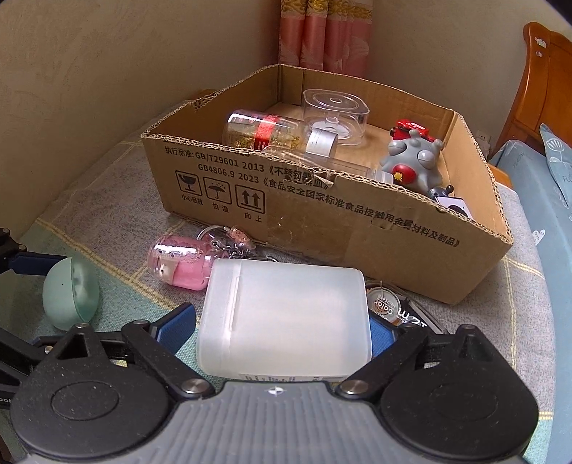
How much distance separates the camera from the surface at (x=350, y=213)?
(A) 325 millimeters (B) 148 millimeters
(B)
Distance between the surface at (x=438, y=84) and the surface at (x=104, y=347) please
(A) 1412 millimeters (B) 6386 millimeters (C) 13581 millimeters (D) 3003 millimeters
(A)
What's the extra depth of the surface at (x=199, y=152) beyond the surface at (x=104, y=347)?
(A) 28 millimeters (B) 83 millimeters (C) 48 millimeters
(B)
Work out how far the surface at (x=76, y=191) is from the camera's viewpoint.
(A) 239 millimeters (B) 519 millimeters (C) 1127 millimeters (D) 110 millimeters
(A)
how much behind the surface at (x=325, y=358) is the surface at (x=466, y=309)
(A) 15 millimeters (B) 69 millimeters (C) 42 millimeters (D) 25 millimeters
(B)
